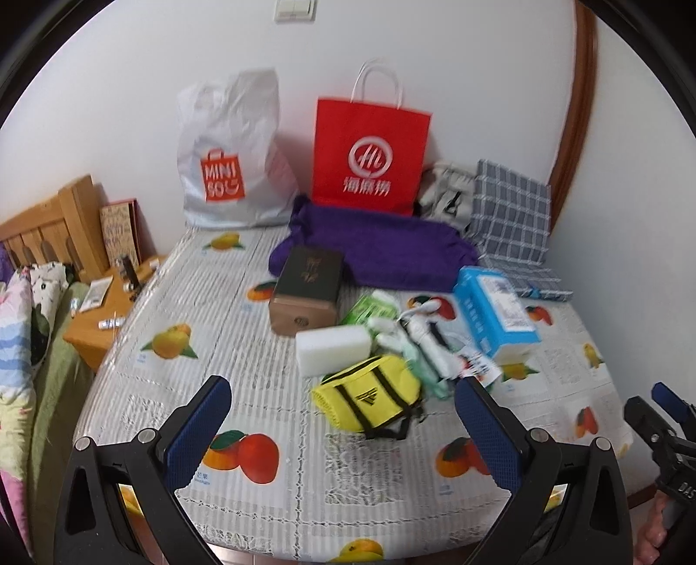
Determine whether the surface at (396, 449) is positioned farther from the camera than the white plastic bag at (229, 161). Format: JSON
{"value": false}
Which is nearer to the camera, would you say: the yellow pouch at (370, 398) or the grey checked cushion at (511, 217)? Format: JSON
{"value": "yellow pouch"}
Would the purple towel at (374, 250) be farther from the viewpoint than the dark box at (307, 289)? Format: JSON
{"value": true}
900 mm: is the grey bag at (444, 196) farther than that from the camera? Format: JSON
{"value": false}
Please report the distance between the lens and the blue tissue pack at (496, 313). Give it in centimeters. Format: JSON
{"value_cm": 33.4}
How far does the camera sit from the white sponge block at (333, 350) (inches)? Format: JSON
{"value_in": 11.2}
